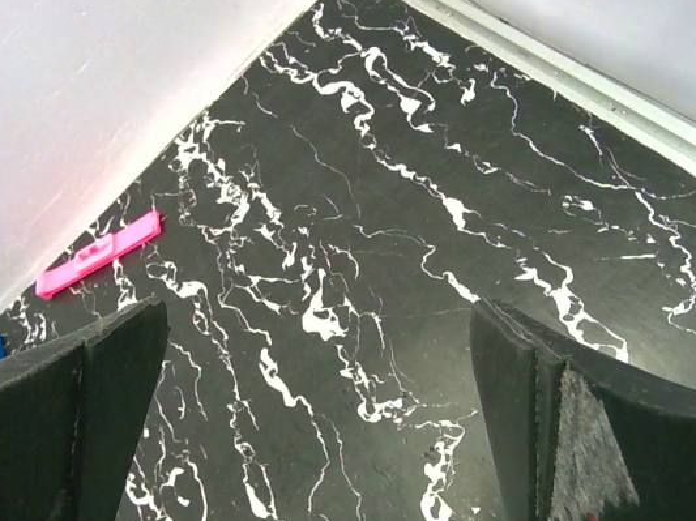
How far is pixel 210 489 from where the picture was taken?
0.367 m

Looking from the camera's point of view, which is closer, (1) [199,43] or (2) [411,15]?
(2) [411,15]

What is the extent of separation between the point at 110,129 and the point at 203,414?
312 millimetres

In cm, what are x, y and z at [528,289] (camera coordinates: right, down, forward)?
(11.2, 1.8, 31.9)

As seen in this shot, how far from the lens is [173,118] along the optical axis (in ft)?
1.789

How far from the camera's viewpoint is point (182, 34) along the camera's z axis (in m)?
0.496

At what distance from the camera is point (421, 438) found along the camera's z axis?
0.315 metres

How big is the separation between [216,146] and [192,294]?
155mm

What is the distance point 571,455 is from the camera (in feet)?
0.287

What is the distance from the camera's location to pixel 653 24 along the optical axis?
0.306m

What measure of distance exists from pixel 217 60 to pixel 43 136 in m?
0.186

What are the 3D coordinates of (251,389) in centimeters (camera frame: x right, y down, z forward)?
(-7.2, 9.6, 38.3)

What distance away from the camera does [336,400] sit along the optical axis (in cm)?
34.9

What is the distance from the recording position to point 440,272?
35.0cm

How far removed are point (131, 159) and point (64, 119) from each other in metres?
0.077

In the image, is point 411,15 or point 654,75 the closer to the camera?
point 654,75

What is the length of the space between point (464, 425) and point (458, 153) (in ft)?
0.629

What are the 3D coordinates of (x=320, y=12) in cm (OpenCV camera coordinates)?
(-2.8, -25.2, 51.4)

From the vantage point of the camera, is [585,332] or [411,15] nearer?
[585,332]

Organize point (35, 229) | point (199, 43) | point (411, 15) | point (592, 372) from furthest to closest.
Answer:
point (35, 229)
point (199, 43)
point (411, 15)
point (592, 372)

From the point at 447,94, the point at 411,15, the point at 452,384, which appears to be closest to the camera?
the point at 452,384

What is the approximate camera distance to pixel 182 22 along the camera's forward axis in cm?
48.9

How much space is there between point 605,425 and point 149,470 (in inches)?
15.65
